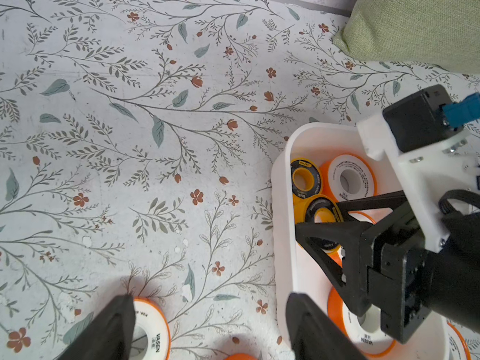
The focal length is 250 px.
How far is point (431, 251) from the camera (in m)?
0.157
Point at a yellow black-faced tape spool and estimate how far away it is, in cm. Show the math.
Location: (305, 174)
Edges: (305, 159), (308, 197)
Apparent size = sqrt((308 - 305)^2 + (197 - 159)^2) = 38 px
Real size: about 4.6 cm
Depth = focal length * real size / apparent size = 250 * 4.6 / 38 = 30.3 cm
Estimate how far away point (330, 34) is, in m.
0.410
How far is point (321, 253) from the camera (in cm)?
22.3
